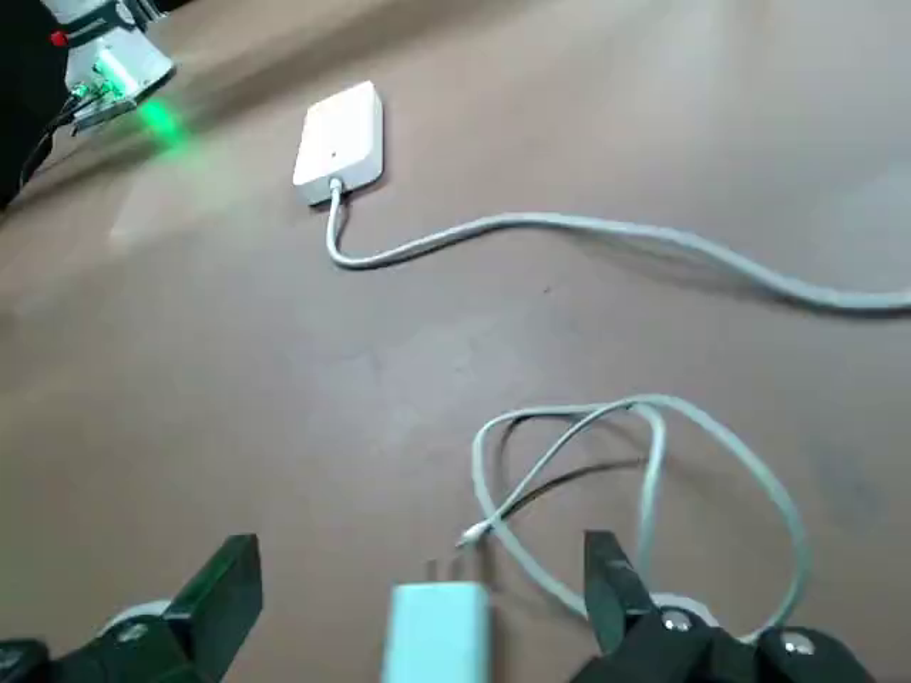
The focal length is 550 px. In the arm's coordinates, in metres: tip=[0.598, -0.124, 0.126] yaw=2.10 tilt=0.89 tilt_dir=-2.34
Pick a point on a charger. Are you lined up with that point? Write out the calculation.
Charger: pixel (439, 626)
Going straight down, the gripper lands at: (531, 643)
Error right in the picture ~ -0.036 m
Error up in the picture ~ 0.005 m
Picture right, in the arm's axes = (cos(yaw), sin(yaw)) = (cos(2.10), sin(2.10)) = (-0.505, 0.863)
Picture up, in the arm's axes = (-sin(yaw), cos(yaw)) = (-0.863, -0.505)
Move = error right * picture right + error up * picture up = -0.036 * (-0.505, 0.863) + 0.005 * (-0.863, -0.505) = (0.014, -0.034) m
New position = tip + move = (0.598, -0.124) + (0.014, -0.034) = (0.612, -0.158) m
Length of the move = sqrt(0.014**2 + (-0.034)**2) = 0.037 m
Lined up (within 0.02 m)? 0.037 >= 0.02, so no
